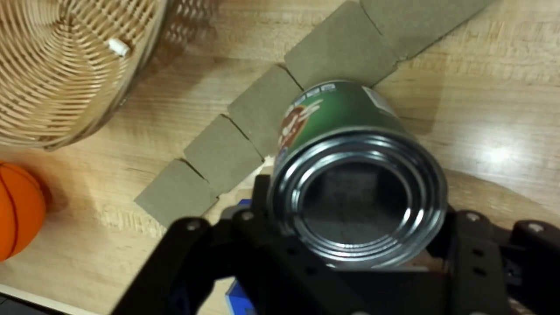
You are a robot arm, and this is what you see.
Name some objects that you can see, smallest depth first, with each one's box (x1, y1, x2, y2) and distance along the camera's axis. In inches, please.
brown cardboard strip: [360, 0, 493, 60], 6.4 in
brown cardboard strip: [285, 1, 398, 89], 6.9 in
small white cylinder: [108, 38, 130, 56], 7.9 in
brown cardboard strip: [228, 65, 301, 157], 8.1 in
wicker basket: [0, 0, 204, 150], 8.8 in
brown cardboard strip: [184, 115, 262, 194], 8.9 in
brown cardboard strip: [135, 160, 218, 227], 9.8 in
orange ball: [0, 161, 46, 261], 10.1 in

